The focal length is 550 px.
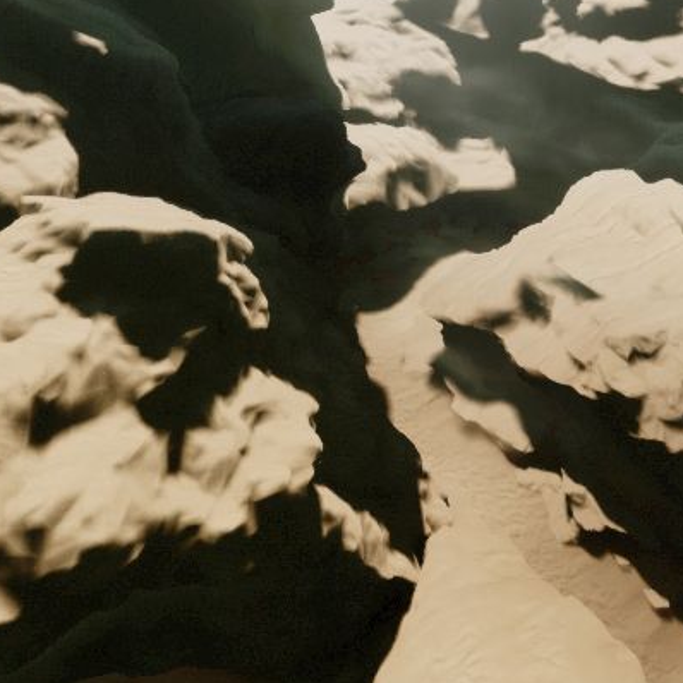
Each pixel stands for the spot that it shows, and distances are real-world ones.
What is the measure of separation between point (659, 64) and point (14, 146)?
35.3 m

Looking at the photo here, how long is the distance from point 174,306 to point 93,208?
2604mm

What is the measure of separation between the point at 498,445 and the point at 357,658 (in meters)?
10.3

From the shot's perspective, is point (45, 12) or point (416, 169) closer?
point (45, 12)

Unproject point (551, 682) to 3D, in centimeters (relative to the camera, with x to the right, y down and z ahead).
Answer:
(410, 648, 1070)

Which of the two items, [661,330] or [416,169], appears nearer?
[661,330]

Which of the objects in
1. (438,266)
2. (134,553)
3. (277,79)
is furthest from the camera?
(438,266)

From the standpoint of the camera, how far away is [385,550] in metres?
13.2

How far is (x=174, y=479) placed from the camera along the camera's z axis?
33.2 ft

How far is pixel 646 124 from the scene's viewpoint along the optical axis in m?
38.5

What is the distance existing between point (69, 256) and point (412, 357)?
17092 millimetres

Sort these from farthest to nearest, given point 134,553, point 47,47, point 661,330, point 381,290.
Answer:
point 381,290, point 661,330, point 47,47, point 134,553

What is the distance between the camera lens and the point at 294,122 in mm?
22484

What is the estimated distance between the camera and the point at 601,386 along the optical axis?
1827 cm

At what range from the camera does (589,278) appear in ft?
68.8

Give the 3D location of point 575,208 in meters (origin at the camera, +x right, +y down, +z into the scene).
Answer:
(11.80, -6.71, 25.68)

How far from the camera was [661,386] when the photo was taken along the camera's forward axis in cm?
1772

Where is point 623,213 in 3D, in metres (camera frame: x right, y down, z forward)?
(13.59, -6.16, 24.27)

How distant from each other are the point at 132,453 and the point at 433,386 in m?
16.2

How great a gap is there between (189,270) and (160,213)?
2.07m

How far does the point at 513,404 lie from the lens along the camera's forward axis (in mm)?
21751

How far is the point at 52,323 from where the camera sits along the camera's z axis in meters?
9.87

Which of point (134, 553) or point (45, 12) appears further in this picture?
point (45, 12)
